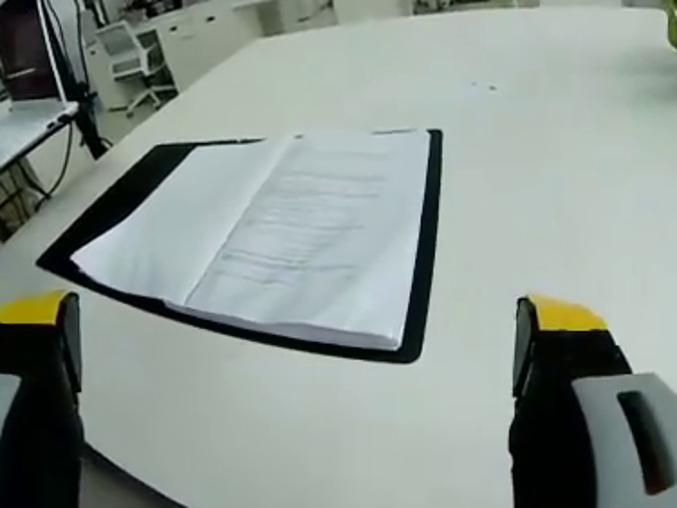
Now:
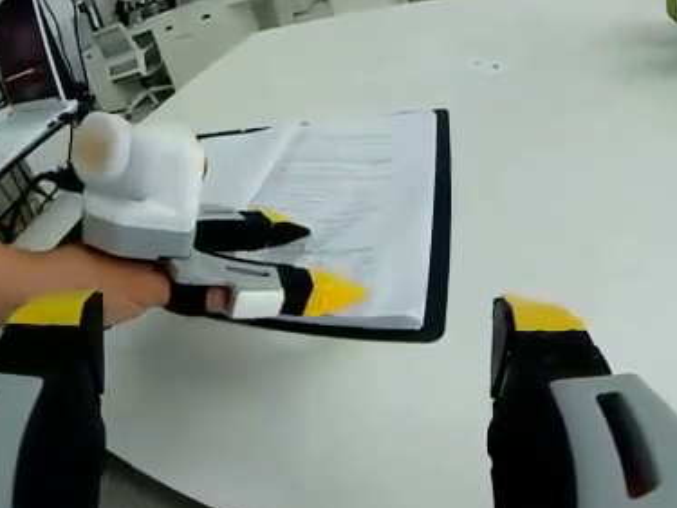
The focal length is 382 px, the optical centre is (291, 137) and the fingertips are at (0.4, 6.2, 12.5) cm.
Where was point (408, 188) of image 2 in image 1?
[396, 208]
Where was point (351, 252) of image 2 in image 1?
[334, 268]
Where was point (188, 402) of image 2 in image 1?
[168, 406]
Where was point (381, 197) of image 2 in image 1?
[368, 216]
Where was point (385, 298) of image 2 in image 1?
[364, 317]
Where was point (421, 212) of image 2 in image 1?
[406, 232]
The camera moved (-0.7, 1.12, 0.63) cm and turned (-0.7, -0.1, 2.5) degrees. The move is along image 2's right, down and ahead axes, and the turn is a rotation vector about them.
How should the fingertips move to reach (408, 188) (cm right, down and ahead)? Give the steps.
Same point in image 1: (396, 208)
Lens distortion: small
Without the rotation = (396, 208) rotated by (0.7, 0.1, -2.5) degrees = (399, 199)
Shift in y = 199 - 188 = 11 px
Pixels from centre = 199 - 137 = 62 px
Depth = (focal length * move down - pixels from centre * move ahead) / shift = (382 * 1.12 - 62 * 0.63) / 11 = (427.84 - 39.06) / 11 = 388.78 / 11 = 35.3 cm
Right of the camera: about 11.4 cm
Down from the camera: about 5.0 cm
From the fingertips = (right, down, depth) - fingertips = (11.4, 5.0, 35.3) - (0.4, 6.2, 12.5) = (11.0, -1.2, 22.8) cm
If I closed now, would that point be between the fingertips? no
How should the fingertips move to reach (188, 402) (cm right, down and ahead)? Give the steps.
Same point in image 1: (168, 406)
Lens distortion: too large to triangulate
Depth by eye: about 21.8 cm
Right of the camera: about -7.4 cm
Down from the camera: about 19.0 cm
From the fingertips = (right, down, depth) - fingertips = (-7.4, 19.0, 21.8) - (0.4, 6.2, 12.5) = (-7.8, 12.8, 9.3) cm
If I closed now, would that point be between the fingertips? no
